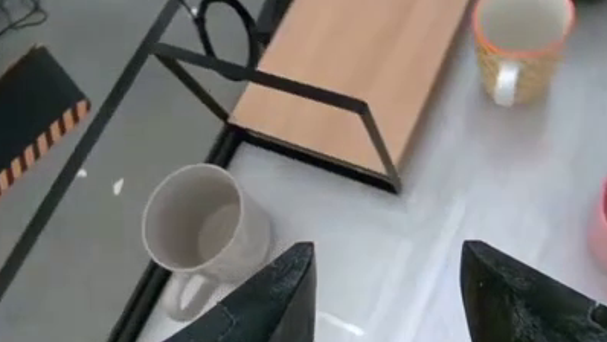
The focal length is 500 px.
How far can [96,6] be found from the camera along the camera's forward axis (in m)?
2.134

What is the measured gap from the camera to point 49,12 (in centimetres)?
222.0

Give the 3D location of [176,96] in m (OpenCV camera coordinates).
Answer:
(-0.445, -0.261, 1.793)

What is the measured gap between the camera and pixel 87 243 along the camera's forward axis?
5.492 ft

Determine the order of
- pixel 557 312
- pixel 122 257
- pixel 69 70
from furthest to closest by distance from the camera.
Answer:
pixel 69 70 > pixel 122 257 > pixel 557 312

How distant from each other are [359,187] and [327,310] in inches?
5.15

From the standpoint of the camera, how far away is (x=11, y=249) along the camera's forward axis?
1768 millimetres

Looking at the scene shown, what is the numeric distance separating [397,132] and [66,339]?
1.460m

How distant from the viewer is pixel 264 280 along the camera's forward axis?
0.273 ft

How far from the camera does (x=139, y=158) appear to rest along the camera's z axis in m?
1.743

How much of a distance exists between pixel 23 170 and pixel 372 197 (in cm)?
176.7

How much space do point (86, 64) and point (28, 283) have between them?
0.850m

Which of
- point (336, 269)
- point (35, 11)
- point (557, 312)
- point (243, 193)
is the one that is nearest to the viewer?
point (557, 312)

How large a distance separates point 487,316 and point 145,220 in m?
0.429

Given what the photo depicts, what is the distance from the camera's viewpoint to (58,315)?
5.259 ft

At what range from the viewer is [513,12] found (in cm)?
44.3

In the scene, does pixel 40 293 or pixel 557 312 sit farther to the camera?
pixel 40 293

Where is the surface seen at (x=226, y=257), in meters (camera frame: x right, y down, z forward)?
(-0.067, 0.077, 0.446)

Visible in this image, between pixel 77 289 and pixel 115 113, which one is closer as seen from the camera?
pixel 77 289

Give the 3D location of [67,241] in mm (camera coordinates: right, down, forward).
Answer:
(-776, 236, 1703)

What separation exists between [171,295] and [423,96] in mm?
329

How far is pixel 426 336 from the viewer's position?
44.3cm

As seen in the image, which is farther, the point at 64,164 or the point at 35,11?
the point at 35,11
